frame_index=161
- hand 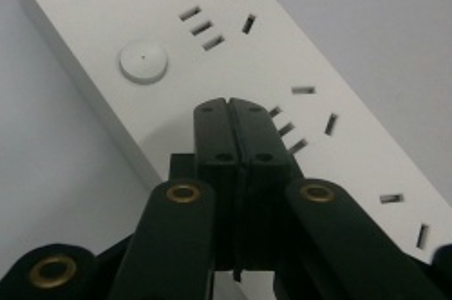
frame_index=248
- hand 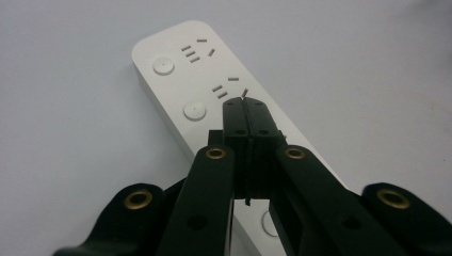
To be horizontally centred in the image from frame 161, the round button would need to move right.
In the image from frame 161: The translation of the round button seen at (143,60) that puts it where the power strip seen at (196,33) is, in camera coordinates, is 1.6cm to the right, 1.1cm up and 0.8cm forward.
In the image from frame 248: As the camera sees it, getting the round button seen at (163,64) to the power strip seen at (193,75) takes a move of 2.2cm to the right, 0.8cm down and 0.1cm forward.
